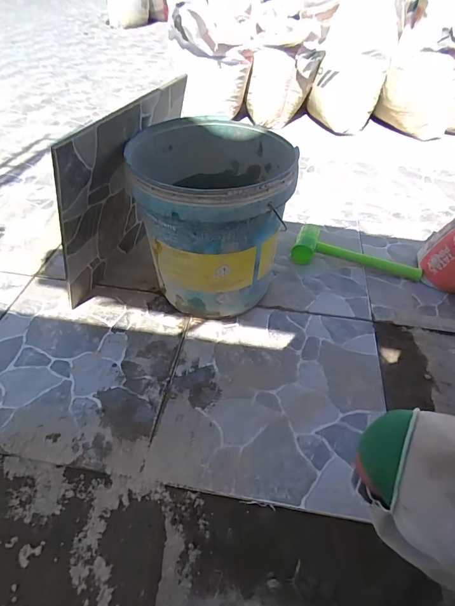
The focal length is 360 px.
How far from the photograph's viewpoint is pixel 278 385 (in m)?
0.678

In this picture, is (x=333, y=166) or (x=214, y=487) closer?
(x=214, y=487)

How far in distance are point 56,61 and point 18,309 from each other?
5.811ft

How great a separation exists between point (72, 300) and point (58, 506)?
41.5 centimetres

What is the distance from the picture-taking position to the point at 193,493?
1.801 ft

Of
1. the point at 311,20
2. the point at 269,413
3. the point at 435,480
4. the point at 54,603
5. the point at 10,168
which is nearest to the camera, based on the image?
the point at 435,480

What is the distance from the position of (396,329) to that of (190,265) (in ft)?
1.538

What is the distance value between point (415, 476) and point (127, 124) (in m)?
0.680

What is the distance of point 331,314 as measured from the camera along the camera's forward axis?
80.4 cm

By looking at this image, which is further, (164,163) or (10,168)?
(10,168)

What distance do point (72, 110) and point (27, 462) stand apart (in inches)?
57.25

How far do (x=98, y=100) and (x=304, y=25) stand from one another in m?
0.905

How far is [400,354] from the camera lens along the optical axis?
740mm

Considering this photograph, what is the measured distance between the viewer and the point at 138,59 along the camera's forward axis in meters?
1.929

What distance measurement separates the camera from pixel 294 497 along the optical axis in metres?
0.546

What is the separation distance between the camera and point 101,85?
1.653 meters

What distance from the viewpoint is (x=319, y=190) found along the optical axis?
1.131 m

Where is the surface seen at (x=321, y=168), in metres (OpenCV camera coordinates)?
(0.334, -0.477, 1.255)

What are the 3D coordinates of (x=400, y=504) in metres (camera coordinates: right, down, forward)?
(0.184, 0.213, 0.376)

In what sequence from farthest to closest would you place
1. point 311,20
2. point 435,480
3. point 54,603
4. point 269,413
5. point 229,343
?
point 311,20 → point 229,343 → point 269,413 → point 54,603 → point 435,480

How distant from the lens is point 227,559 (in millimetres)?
511

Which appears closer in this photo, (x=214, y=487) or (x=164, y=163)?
(x=214, y=487)

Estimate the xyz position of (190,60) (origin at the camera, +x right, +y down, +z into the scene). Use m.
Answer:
(-0.136, -0.885, 1.296)
